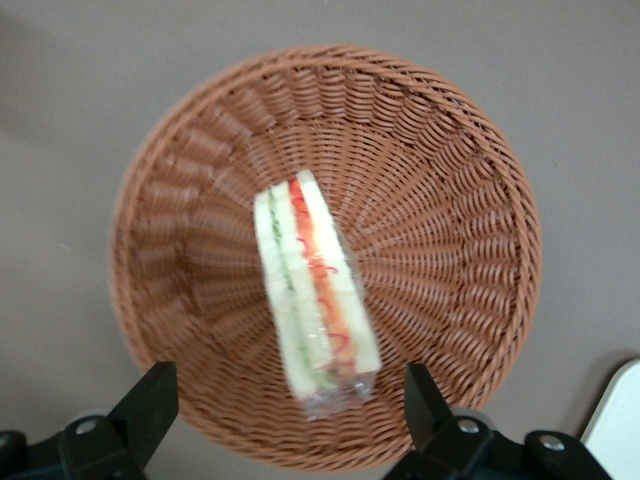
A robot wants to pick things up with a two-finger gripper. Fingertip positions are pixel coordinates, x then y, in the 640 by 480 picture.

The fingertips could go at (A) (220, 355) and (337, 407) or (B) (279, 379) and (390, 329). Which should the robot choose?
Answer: B

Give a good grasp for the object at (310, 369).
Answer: [[251, 311], [379, 281]]

